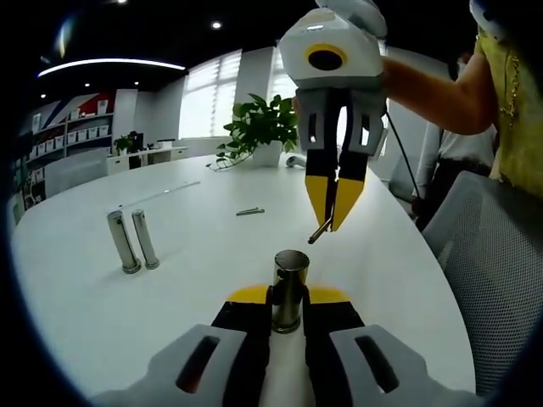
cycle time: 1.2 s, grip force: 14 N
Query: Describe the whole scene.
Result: A gripper with yellow-tipped fingers holds an upright metal cylinder at a white table, while a second gripper above it holds a small thin metal piece. More metal cylinders and small rods lie or stand on the table to the left. Behind are a leafy green plant, bright windows, shelves, and a person in a yellow top on the right.
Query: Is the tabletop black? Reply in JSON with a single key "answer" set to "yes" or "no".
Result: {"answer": "no"}
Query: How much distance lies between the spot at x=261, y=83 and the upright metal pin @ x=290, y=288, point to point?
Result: roughly 3038 mm
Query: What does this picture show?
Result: Two yellow-tipped grippers handle small metal parts over a white table in a bright office-like room.
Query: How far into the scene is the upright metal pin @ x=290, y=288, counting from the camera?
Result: Somewhere near 97 mm.
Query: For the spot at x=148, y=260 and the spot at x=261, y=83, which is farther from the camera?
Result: The spot at x=261, y=83 is the more distant one.
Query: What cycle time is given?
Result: 1.2 s
